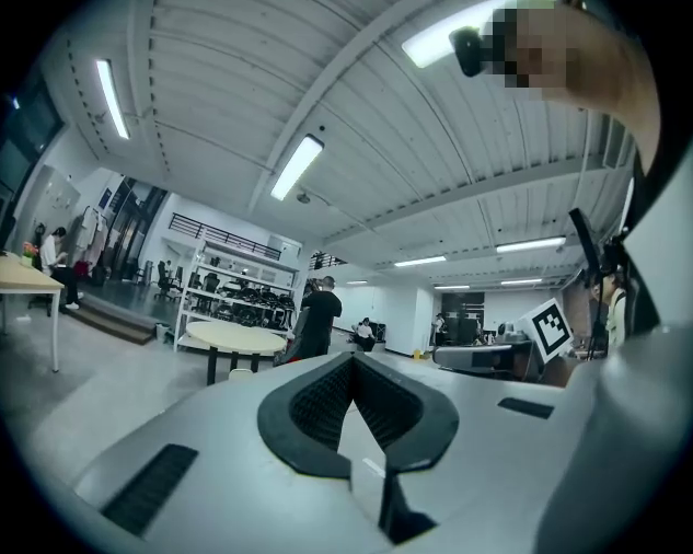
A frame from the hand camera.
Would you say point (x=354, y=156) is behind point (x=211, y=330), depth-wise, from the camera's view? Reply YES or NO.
YES
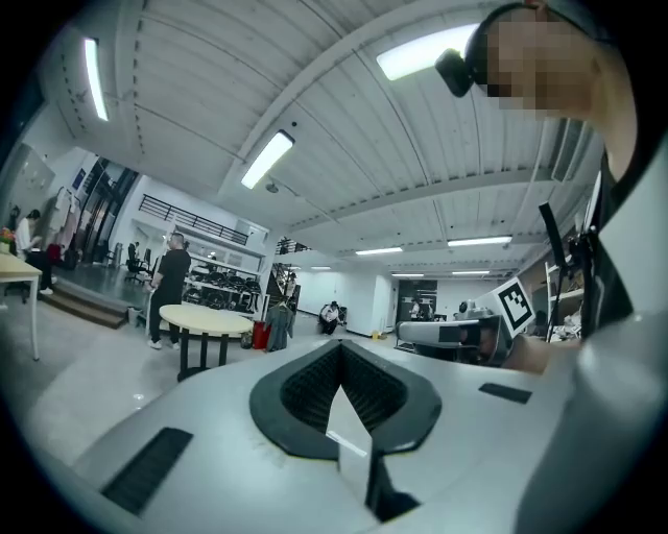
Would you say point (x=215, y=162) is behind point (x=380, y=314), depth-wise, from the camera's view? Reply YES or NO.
NO
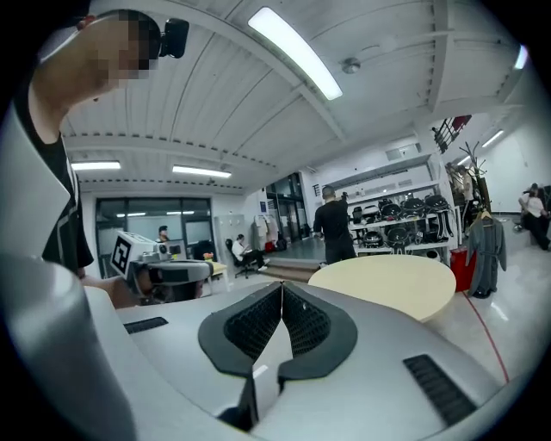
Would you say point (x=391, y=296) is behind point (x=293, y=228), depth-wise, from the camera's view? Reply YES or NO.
NO
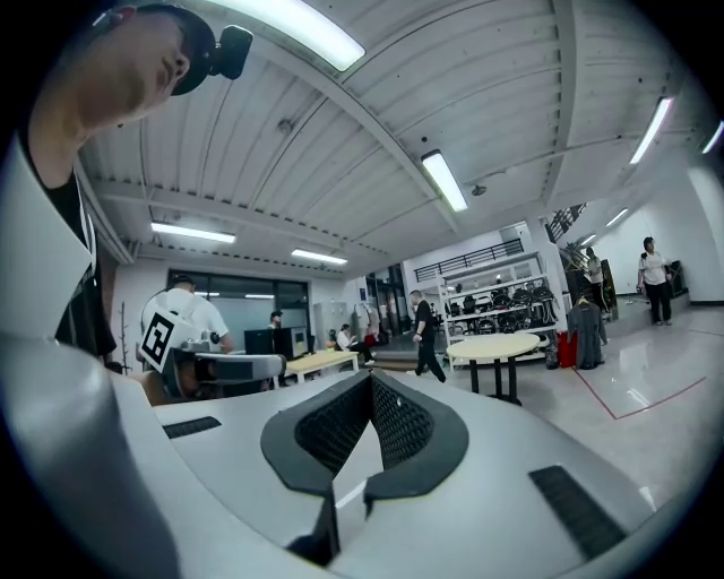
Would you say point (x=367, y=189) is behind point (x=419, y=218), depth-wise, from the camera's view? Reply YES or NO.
NO
